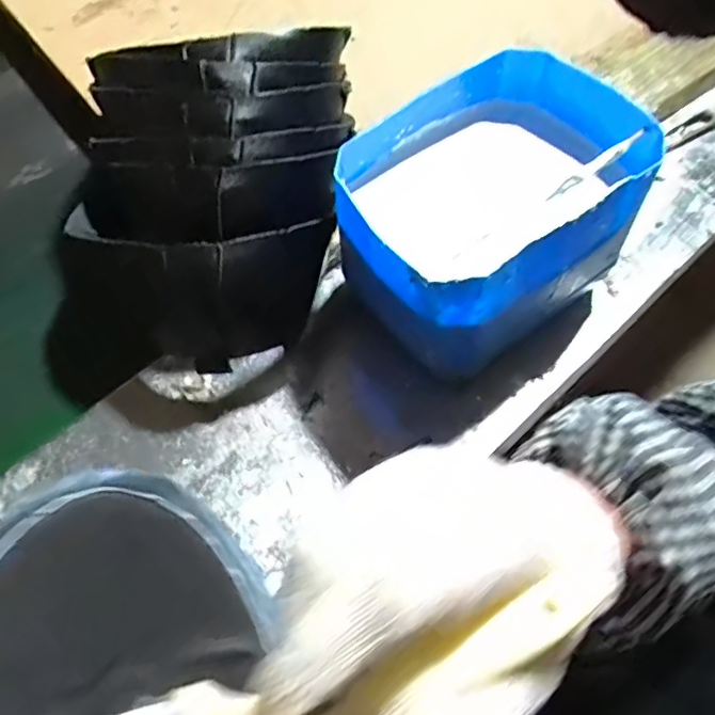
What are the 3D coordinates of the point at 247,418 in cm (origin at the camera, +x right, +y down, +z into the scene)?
(-7.8, 4.3, 43.8)

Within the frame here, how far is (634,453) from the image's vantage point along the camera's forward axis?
0.23 metres

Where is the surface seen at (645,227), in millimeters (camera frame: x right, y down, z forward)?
(270, -122, 582)

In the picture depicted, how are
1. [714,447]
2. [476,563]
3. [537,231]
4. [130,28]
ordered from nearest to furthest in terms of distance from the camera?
[476,563] < [714,447] < [537,231] < [130,28]

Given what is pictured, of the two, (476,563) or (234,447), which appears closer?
(476,563)

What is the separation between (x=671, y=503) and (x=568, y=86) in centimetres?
30.9

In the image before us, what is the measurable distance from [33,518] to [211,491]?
15.5 cm

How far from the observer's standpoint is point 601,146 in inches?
16.81

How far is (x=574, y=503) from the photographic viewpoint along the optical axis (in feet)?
0.76

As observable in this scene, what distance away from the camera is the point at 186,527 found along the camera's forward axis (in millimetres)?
308

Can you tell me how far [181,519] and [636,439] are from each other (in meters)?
0.21

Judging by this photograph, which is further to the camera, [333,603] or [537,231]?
[537,231]

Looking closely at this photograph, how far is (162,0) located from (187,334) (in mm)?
412

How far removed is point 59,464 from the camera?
0.43m

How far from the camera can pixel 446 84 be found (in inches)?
16.52

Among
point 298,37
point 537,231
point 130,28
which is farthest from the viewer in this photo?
point 130,28

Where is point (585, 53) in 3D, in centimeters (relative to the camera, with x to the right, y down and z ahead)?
(22.6, -30.1, 61.4)

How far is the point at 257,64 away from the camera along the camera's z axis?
0.40 m

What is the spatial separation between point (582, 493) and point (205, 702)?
15.1 cm

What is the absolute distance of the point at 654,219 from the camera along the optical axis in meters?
0.56

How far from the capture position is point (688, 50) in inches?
20.74

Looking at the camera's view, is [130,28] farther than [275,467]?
Yes

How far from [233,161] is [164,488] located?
20.7cm
